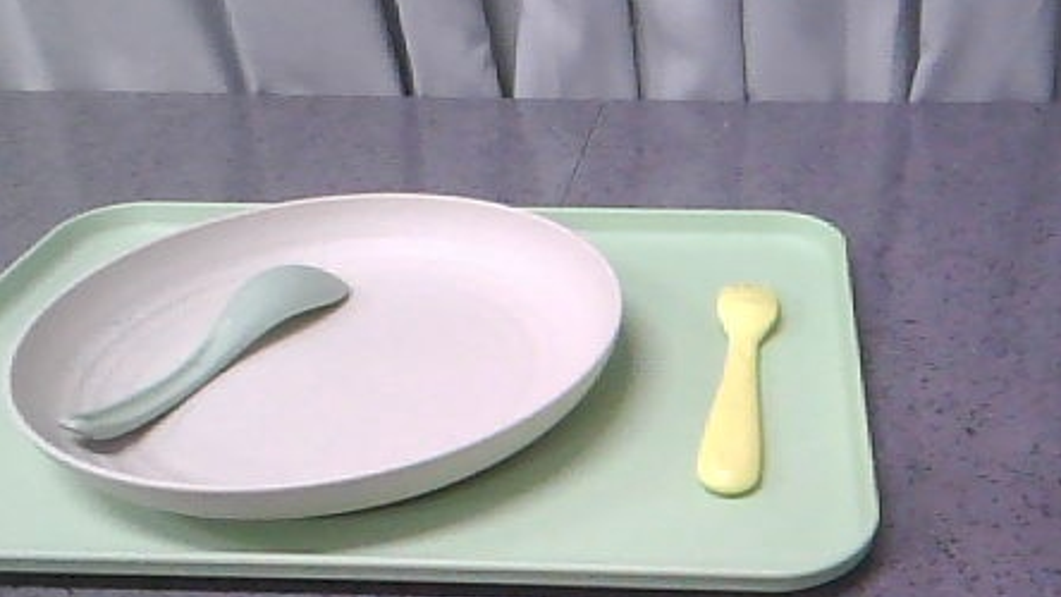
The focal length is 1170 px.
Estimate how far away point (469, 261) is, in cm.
53.8
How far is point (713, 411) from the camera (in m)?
0.438
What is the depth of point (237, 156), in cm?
69.1
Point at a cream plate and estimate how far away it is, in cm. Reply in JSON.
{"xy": [476, 325], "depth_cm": 50.3}
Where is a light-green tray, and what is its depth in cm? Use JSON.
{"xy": [603, 505], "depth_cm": 40.2}
